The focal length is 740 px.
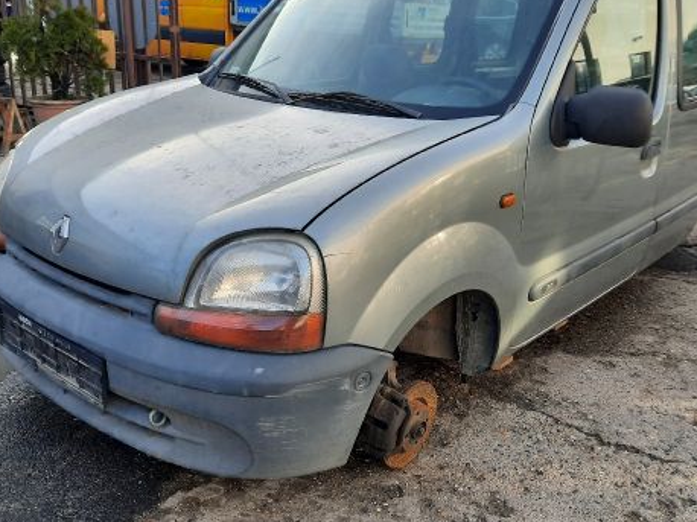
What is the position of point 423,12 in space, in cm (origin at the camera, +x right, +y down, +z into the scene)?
(31, -101, 297)

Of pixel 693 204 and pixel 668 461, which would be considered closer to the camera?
pixel 668 461

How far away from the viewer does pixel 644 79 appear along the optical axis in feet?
10.7

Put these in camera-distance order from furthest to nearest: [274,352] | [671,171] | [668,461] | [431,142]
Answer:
1. [671,171]
2. [668,461]
3. [431,142]
4. [274,352]

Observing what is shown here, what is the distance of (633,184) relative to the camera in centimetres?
322

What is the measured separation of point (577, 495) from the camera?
250 cm

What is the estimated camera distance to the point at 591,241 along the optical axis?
3.03 meters

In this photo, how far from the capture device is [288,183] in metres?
2.08

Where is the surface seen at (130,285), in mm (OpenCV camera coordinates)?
(-597, 67, 2050)

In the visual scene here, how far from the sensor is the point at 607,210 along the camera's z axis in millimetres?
3076

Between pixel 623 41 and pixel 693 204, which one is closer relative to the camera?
pixel 623 41

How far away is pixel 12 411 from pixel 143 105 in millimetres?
1278

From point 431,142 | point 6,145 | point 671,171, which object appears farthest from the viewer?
point 6,145

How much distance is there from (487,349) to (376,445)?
57cm

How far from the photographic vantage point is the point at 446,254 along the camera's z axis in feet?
7.33

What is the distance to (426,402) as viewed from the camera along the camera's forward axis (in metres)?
2.58

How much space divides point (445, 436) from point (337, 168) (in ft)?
4.03

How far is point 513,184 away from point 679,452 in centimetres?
126

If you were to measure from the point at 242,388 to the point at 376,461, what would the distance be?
33.5 inches

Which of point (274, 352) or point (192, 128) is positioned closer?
point (274, 352)

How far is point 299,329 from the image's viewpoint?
1933 mm

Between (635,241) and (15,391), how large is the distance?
109 inches

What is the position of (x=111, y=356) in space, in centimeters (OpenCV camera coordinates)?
(-65, 26, 207)
